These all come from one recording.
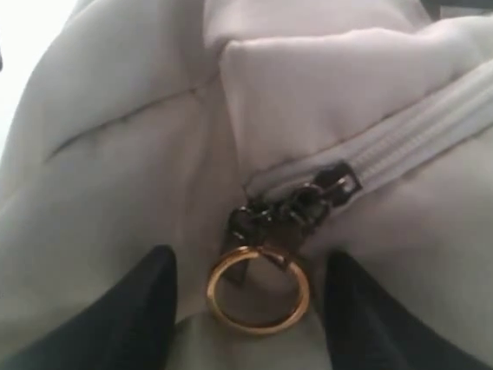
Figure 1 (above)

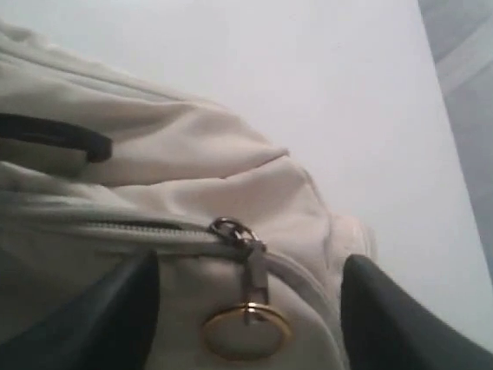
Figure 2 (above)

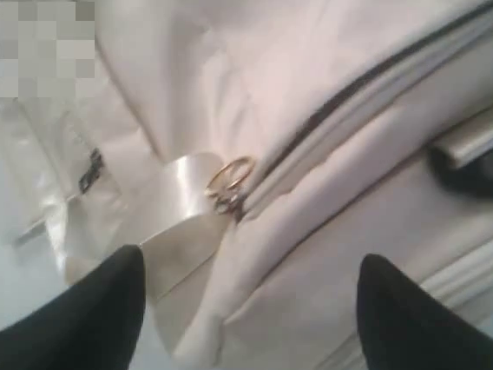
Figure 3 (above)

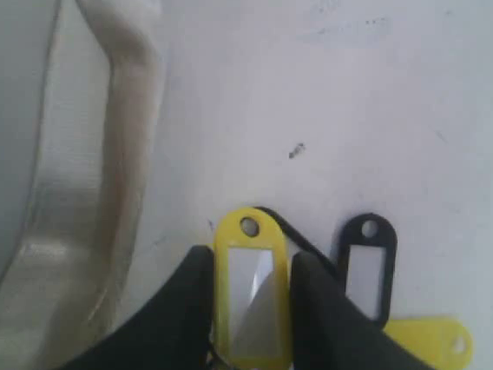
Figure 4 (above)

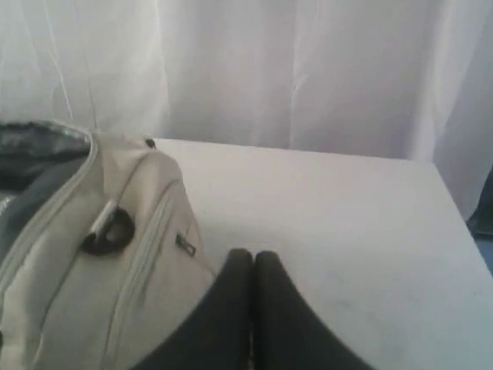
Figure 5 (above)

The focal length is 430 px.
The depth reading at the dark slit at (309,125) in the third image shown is 7.0 inches.
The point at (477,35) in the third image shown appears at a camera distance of 5.9 inches.
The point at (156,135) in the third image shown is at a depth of 11.4 inches.
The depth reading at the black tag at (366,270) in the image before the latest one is 6.7 inches.
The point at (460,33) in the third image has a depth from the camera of 5.9 inches.
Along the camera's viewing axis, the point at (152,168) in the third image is 11.2 inches out.
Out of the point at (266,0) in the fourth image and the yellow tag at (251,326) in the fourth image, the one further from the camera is the point at (266,0) in the fourth image.
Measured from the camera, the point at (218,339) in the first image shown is 4.5 inches away.
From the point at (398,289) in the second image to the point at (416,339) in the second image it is 0.7 inches.
